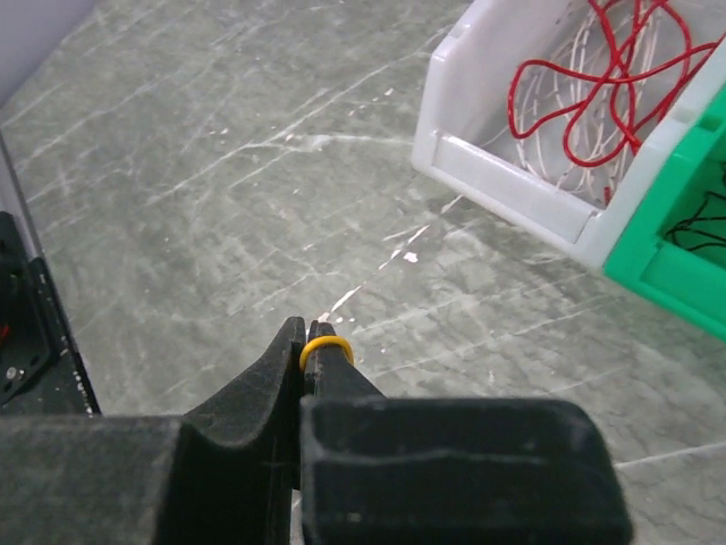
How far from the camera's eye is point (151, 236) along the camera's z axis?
0.403m

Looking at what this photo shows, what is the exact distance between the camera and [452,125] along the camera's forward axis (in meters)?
0.281

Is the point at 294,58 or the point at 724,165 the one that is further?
the point at 294,58

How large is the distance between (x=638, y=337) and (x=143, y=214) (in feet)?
1.230

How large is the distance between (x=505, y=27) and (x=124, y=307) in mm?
339

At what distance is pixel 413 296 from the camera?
303 mm

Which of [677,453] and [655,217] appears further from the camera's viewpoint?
[677,453]

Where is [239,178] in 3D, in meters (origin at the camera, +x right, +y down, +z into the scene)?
(-0.098, -0.074, 0.385)

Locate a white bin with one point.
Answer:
(478, 149)

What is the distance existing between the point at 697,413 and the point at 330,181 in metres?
0.249

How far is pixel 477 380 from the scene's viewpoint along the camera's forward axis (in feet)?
0.903

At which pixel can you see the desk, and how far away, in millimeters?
(216,169), 397 millimeters

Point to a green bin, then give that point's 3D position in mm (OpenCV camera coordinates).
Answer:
(705, 261), at (142, -4, 212)

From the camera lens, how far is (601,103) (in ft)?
0.913

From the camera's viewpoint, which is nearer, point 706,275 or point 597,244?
point 706,275

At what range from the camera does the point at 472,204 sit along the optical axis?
0.307m

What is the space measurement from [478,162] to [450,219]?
51 millimetres

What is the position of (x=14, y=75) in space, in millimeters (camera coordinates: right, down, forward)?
(-426, -240, 568)

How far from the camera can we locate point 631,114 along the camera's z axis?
0.270 m

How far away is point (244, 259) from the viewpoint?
1.179ft
